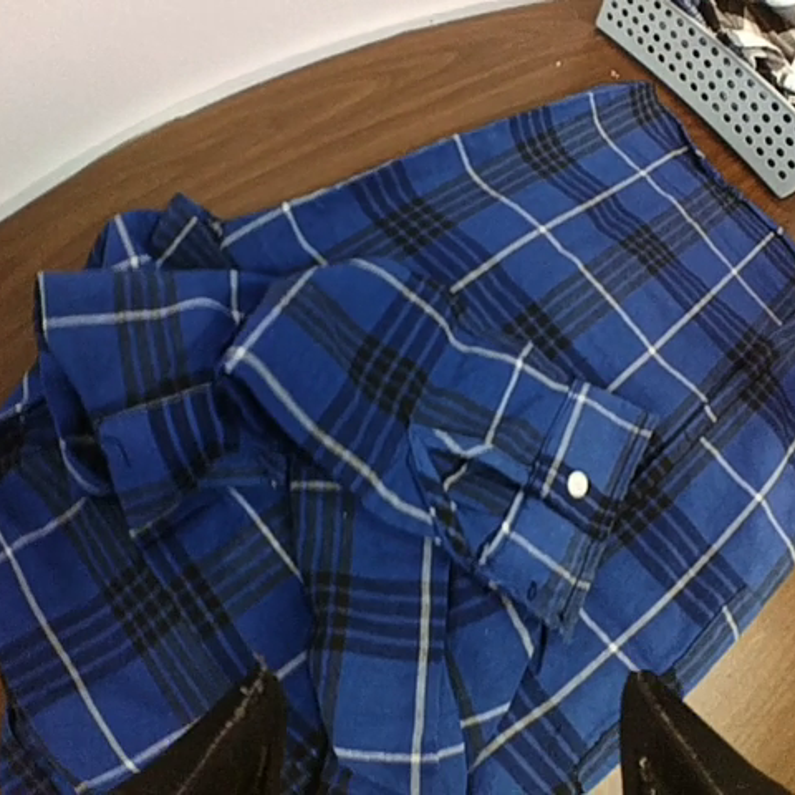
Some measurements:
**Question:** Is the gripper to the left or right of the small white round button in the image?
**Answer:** Left

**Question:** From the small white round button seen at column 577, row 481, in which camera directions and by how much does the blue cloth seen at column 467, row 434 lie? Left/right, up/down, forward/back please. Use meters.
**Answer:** Left by 0.058 m, up by 0.025 m, back by 0.010 m

